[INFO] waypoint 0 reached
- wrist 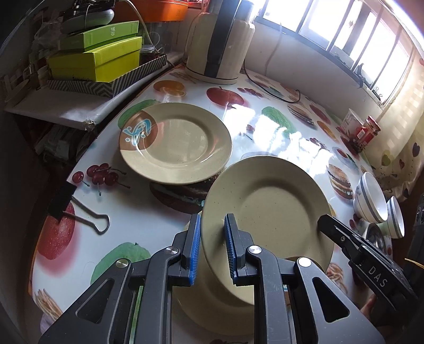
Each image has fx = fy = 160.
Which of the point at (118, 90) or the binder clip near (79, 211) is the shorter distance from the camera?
binder clip near (79, 211)

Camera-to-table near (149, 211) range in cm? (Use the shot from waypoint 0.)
16

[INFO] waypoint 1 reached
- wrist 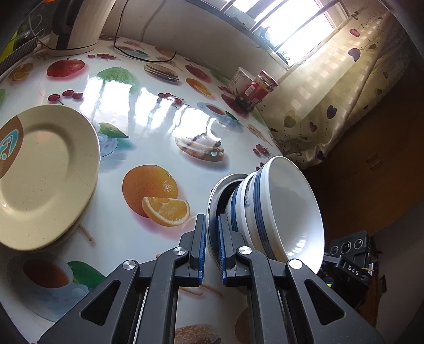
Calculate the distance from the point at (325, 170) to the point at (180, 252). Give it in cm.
111

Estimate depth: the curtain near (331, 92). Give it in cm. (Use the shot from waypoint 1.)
49

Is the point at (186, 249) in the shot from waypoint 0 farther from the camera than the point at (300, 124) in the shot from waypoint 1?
Nope.

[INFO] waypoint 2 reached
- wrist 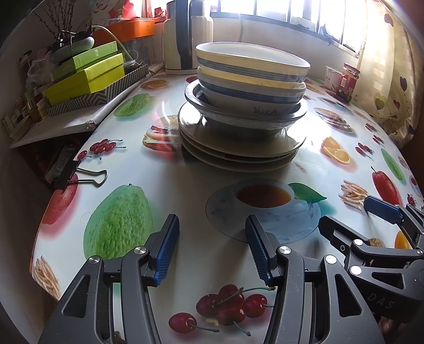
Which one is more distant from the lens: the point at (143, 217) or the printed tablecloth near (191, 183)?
printed tablecloth near (191, 183)

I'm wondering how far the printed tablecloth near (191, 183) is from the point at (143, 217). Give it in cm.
6

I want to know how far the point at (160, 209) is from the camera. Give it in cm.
14

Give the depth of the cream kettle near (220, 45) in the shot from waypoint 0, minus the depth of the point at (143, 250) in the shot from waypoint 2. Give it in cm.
15

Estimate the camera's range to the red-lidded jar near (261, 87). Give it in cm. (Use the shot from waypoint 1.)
39

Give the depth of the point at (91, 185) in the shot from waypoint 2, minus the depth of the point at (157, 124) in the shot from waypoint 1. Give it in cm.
-7

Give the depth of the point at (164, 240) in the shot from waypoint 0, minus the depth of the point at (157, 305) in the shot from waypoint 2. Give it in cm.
6

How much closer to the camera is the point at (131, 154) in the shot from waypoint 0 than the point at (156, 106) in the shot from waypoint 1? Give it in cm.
7

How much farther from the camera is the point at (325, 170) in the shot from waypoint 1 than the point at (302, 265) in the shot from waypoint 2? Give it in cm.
82

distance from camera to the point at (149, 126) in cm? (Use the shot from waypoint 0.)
21

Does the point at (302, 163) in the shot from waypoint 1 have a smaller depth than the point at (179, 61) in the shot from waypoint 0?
Nope.

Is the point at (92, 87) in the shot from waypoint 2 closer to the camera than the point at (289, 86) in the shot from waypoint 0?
Yep.

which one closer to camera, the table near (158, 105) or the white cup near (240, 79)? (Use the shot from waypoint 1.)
table

